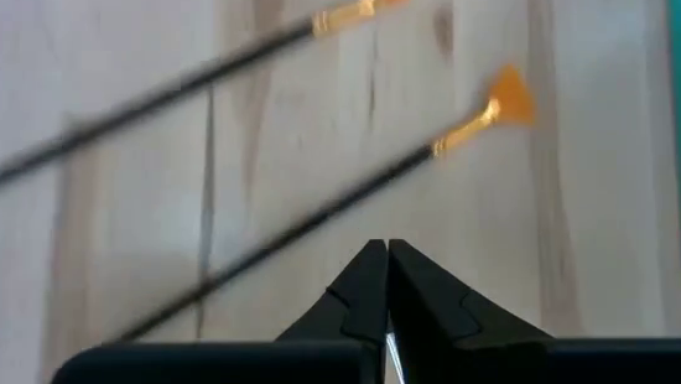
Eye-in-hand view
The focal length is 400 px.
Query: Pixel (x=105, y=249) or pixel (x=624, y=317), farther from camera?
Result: pixel (x=624, y=317)
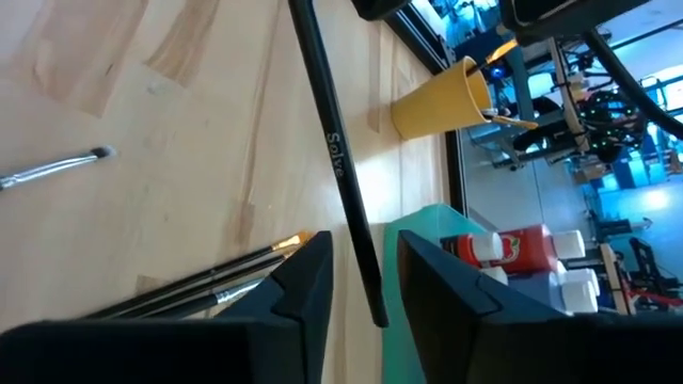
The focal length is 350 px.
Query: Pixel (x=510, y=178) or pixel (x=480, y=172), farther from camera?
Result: pixel (x=510, y=178)
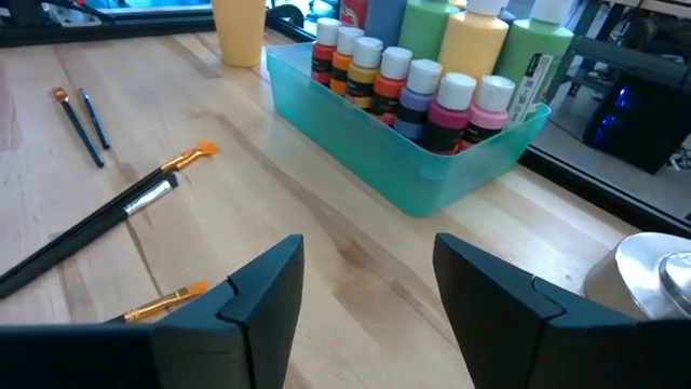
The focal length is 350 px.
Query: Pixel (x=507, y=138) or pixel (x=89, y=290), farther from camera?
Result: pixel (x=507, y=138)
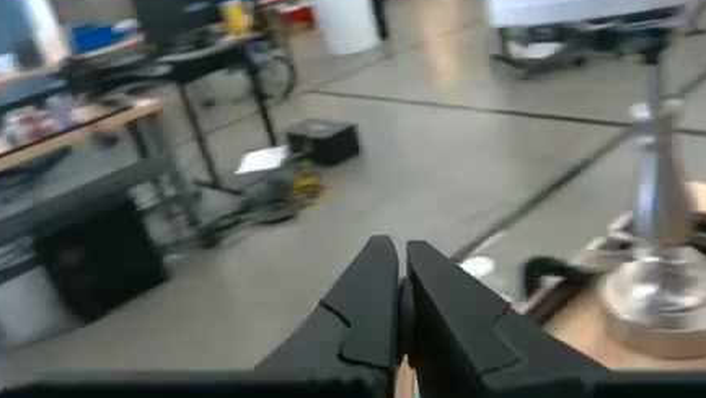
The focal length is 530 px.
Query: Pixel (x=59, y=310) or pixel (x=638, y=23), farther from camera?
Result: pixel (x=59, y=310)
